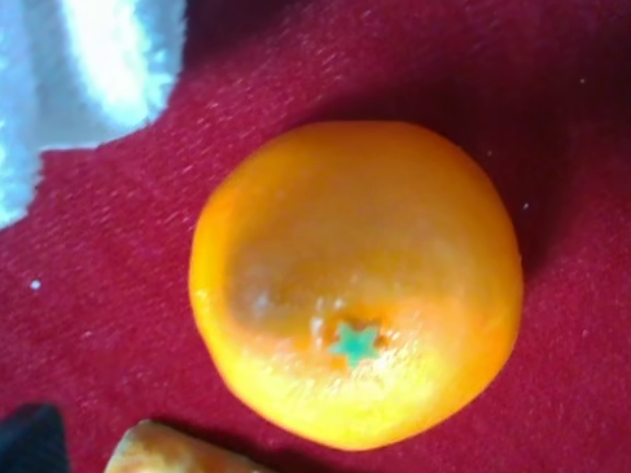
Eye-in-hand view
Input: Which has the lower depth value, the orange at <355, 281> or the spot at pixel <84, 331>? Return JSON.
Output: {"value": "orange at <355, 281>"}
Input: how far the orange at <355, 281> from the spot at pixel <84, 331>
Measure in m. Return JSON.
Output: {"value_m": 0.109}
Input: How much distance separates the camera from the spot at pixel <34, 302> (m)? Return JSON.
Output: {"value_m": 0.230}
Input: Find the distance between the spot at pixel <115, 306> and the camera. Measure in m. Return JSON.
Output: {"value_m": 0.228}
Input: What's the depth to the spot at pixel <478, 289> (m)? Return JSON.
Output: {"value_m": 0.158}
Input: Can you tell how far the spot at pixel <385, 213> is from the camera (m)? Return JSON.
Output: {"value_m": 0.155}
